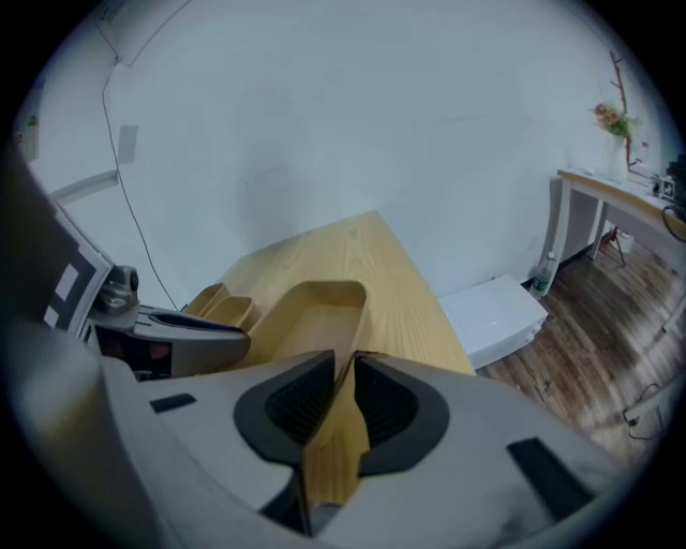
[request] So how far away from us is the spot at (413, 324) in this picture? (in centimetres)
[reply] Estimated at 15.0cm.
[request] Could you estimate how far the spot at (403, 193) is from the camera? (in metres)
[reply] It's roughly 0.478m from the lens.
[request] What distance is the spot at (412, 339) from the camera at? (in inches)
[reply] The spot at (412, 339) sits about 5.5in away.
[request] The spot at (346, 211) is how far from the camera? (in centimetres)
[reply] It's roughly 52.0cm from the lens.
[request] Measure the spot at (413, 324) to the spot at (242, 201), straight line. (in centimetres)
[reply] I get 63.4cm.
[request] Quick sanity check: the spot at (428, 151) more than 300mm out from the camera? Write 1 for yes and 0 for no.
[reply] 1
